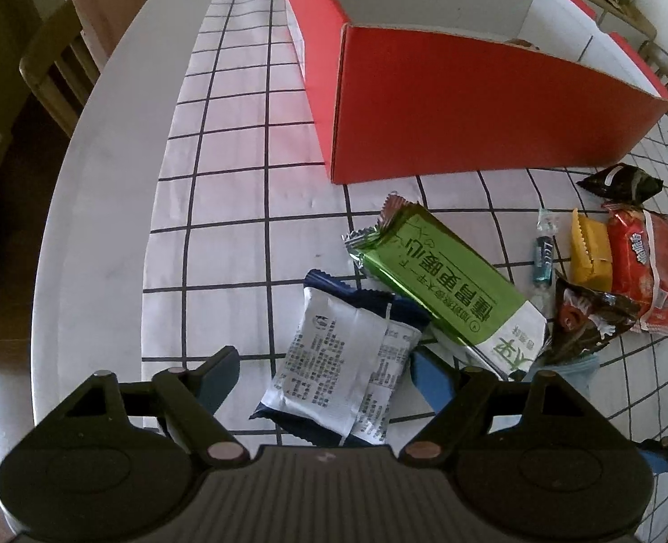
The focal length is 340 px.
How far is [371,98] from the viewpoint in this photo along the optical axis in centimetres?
13.1

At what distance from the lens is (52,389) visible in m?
0.14

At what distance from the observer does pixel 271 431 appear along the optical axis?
0.488 ft

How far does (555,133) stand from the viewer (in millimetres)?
168

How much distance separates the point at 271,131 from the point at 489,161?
5.76 inches

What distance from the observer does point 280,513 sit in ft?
0.14

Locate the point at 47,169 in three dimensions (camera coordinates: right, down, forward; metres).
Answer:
(-1.365, -0.488, 1.114)

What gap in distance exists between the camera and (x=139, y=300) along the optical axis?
0.17m

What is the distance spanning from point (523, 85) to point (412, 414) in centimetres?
17.2

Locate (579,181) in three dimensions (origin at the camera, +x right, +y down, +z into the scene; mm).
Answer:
(203, -74, 216)

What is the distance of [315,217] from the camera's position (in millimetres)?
189

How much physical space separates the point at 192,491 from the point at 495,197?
222 millimetres

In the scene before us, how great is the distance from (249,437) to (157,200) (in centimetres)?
15.0

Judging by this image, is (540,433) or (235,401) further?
(235,401)

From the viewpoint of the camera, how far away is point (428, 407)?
6.15 inches

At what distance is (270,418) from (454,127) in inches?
6.68

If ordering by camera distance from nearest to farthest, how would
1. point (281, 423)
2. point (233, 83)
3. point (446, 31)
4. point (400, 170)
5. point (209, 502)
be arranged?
point (209, 502), point (281, 423), point (400, 170), point (233, 83), point (446, 31)

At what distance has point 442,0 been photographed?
0.807 feet

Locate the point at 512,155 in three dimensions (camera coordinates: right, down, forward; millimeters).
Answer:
(119, -77, 192)

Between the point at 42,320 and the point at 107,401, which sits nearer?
the point at 107,401

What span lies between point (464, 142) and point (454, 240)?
0.06 metres

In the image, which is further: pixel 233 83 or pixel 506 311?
pixel 233 83

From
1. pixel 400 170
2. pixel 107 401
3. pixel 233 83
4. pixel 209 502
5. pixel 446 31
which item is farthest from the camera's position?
pixel 446 31
